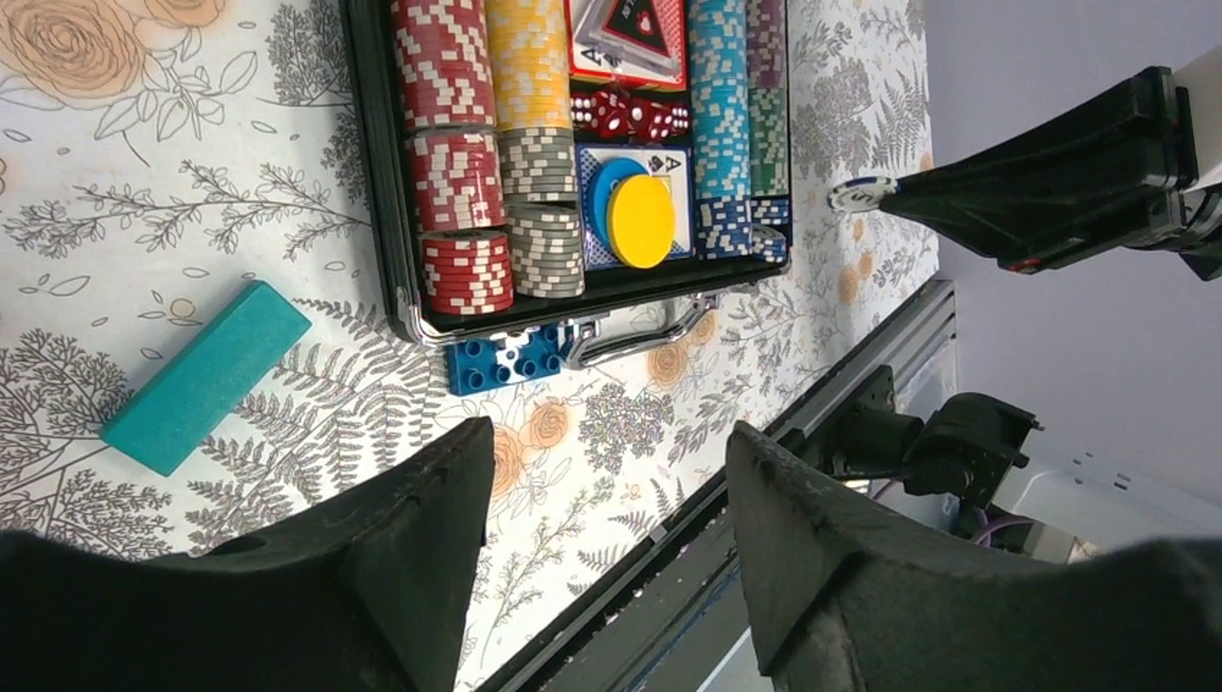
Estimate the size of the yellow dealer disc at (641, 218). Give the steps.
Real size ≈ 4.9 cm
Endpoints: (641, 175), (641, 267)
Size in the image = 267 - 175 = 92 px
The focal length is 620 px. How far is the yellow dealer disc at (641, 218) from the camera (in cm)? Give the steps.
Distance from the camera = focal length · real size / size in the image = 620 · 4.9 / 92 = 33.0 cm
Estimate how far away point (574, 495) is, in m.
0.375
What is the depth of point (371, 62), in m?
0.241
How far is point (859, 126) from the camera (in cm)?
57.8
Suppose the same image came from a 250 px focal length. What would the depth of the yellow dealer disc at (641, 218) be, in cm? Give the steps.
Distance from the camera = focal length · real size / size in the image = 250 · 4.9 / 92 = 13.3 cm
